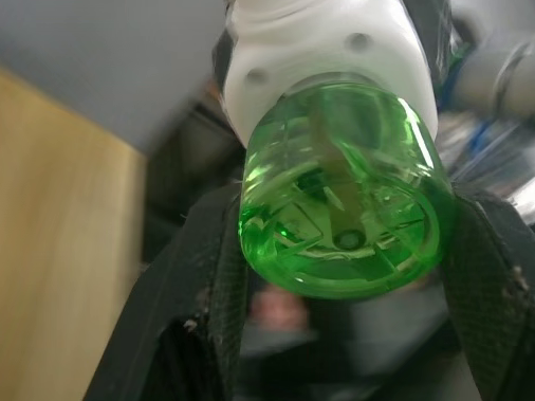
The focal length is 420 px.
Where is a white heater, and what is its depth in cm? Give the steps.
Position in the image: (317, 38)
Edges: (231, 34), (411, 24)
Apparent size = sqrt((411 - 231)^2 + (34 - 24)^2) = 180 px
True size ≈ 4.5 cm
Distance = focal length * true size / apparent size = 420 * 4.5 / 180 = 10.5 cm
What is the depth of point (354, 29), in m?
0.10
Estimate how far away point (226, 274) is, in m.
0.07
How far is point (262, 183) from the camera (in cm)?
7.6
